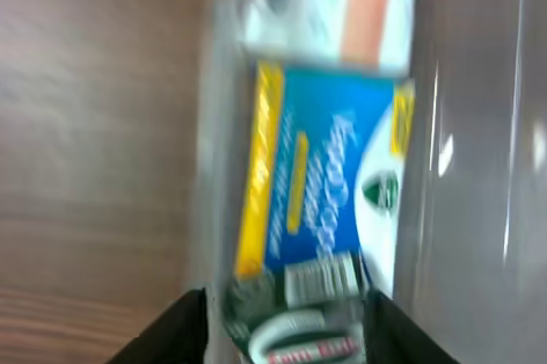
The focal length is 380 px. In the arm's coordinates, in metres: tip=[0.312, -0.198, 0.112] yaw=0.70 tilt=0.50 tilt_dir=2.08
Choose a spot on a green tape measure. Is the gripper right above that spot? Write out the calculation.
Green tape measure: pixel (305, 340)
Where the gripper would land: (269, 255)
Error right in the picture ≈ 0.015 m
Error up in the picture ≈ -0.032 m
Picture right, in the arm's axes = (cos(yaw), sin(yaw)) = (cos(0.70), sin(0.70)) = (0.765, 0.644)
Picture up, in the arm's axes = (-sin(yaw), cos(yaw)) = (-0.644, 0.765)
Move = error right * picture right + error up * picture up = 0.015 * (0.765, 0.644) + (-0.032) * (-0.644, 0.765) = (0.032, -0.015) m
Target = tip + move = (0.312, -0.198) + (0.032, -0.015) = (0.344, -0.213) m
Length of the move = sqrt(0.032^2 + (-0.015)^2) = 0.035 m
Lined up (within 0.02 m)? 0.035 >= 0.02, so no
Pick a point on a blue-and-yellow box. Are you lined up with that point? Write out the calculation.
Blue-and-yellow box: pixel (321, 175)
Where the gripper would land: (269, 255)
Error right in the picture ≈ 0.025 m
Error up in the picture ≈ 0.037 m
Picture right, in the arm's axes = (cos(yaw), sin(yaw)) = (cos(0.70), sin(0.70)) = (0.765, 0.644)
Picture up, in the arm's axes = (-sin(yaw), cos(yaw)) = (-0.644, 0.765)
Move = error right * picture right + error up * picture up = 0.025 * (0.765, 0.644) + 0.037 * (-0.644, 0.765) = (-0.005, 0.044) m
Target = tip + move = (0.312, -0.198) + (-0.005, 0.044) = (0.307, -0.154) m
Length of the move = sqrt((-0.005)^2 + 0.044^2) = 0.044 m
Lined up (within 0.02 m)? 0.044 >= 0.02, so no
